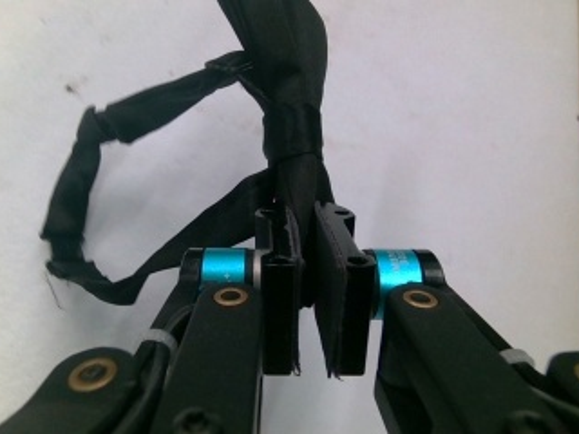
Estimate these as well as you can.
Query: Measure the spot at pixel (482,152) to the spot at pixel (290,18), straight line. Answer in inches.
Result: 5.8 in
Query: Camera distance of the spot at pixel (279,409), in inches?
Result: 5.5 in
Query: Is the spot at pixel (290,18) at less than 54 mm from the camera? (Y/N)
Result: N
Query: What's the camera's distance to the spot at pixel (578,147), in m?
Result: 0.218 m
